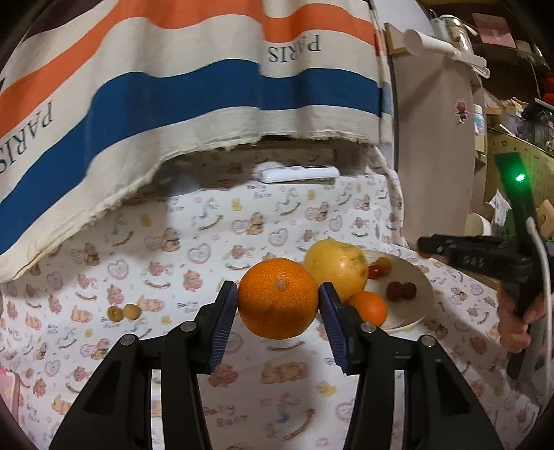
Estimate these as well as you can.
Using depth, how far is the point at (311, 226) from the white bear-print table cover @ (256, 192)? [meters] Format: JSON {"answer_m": 0.125}
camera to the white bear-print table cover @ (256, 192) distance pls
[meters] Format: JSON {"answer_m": 0.312}
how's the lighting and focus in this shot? The scene is brightly lit and mostly sharp, with the device at the right edge a bit blurry.
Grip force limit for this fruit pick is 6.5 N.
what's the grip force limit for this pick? 6.5 N
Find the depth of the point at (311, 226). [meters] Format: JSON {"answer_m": 0.380}
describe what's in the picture A black two-fingered gripper is around an orange fruit above a patterned cloth, with a plate of fruit behind it and a hand holding another black gripper device at the right.
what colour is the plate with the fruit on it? White
